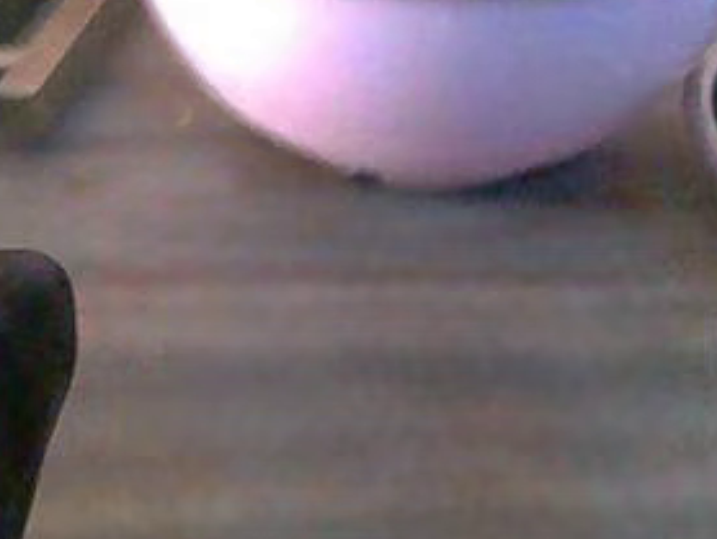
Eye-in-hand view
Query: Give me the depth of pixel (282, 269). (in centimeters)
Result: around 21.0 cm
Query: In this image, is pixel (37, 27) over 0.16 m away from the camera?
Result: yes
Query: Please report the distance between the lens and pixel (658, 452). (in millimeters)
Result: around 176 mm
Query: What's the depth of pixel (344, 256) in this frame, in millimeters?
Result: around 214 mm
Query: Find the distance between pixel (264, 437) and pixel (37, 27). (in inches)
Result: around 7.1 in
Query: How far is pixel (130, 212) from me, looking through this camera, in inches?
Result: around 8.8 in
